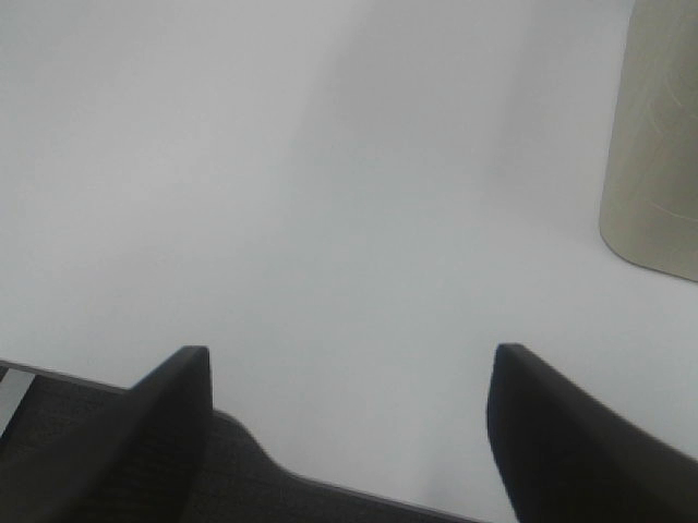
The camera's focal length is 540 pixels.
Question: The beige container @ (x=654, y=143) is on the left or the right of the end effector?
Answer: Right.

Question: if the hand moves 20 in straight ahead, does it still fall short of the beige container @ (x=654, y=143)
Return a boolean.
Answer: False

